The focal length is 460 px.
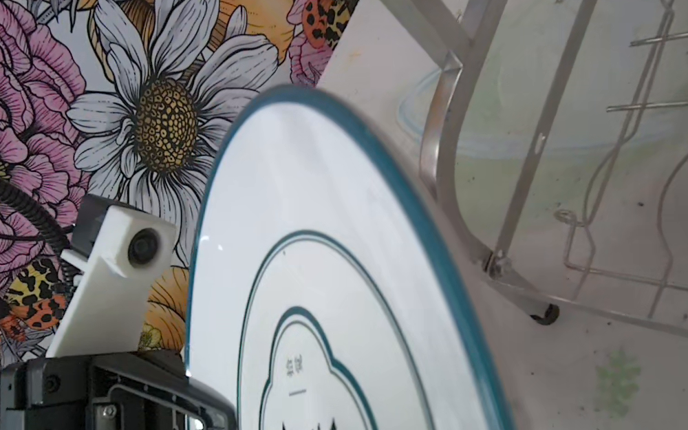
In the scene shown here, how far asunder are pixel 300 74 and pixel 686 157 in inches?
17.48

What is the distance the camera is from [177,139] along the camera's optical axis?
564 millimetres

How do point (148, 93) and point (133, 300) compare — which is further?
point (148, 93)

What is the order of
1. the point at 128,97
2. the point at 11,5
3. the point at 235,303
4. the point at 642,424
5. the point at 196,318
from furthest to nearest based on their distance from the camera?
the point at 128,97
the point at 11,5
the point at 642,424
the point at 196,318
the point at 235,303

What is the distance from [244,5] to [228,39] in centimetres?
4.0

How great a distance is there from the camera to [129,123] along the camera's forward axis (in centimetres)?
53.1

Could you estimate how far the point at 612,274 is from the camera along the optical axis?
11.00 inches

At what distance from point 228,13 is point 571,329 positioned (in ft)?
1.552

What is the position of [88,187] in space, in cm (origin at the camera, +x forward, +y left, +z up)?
(52.6, 29.9, 2.8)

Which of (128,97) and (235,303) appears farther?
(128,97)

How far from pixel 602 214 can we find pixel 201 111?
444 millimetres

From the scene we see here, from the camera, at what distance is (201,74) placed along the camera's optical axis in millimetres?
557

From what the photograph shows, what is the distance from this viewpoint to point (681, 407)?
23.6 cm

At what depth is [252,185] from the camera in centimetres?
16.5

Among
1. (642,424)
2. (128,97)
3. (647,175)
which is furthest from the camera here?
(128,97)

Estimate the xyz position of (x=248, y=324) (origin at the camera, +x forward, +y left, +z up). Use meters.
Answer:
(0.184, 0.040, -0.043)

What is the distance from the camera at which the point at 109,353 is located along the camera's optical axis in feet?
0.707

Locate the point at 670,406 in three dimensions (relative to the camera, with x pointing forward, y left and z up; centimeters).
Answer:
(23.9, -16.7, -9.3)

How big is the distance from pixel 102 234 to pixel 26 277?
1.296 ft

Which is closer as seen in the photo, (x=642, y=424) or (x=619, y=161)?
(x=642, y=424)

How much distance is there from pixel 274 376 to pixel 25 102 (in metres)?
0.460

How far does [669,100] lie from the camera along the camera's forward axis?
0.300 metres

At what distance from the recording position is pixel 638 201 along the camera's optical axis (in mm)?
289
